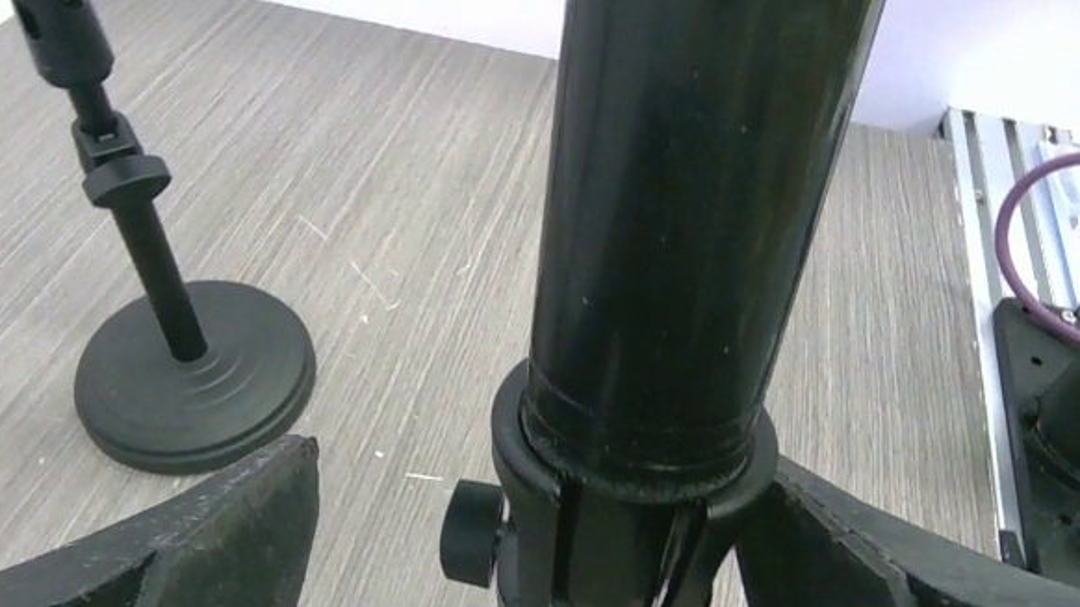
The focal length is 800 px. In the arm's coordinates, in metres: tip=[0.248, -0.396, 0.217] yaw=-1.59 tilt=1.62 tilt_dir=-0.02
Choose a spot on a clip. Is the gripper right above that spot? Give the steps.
Clip: pixel (533, 533)
Where the gripper would land: (522, 457)
Offset right in the picture ≈ 0.001 m
Offset up in the picture ≈ -0.029 m
Picture right, in the arm's axes = (cos(yaw), sin(yaw)) = (cos(-1.59), sin(-1.59)) = (-0.019, -1.000)
Picture up, in the arm's axes = (-sin(yaw), cos(yaw)) = (1.000, -0.019)
Move = offset right × picture right + offset up × picture up = 0.001 × (-0.019, -1.000) + (-0.029) × (1.000, -0.019) = (-0.029, 0.000) m
Goal = tip + move = (0.248, -0.396) + (-0.029, 0.000) = (0.219, -0.396) m
Length of the move = √((-0.029)² + 0.000²) = 0.029 m
Lined up (within 0.02 m)? 0.029 ≥ 0.02, so no
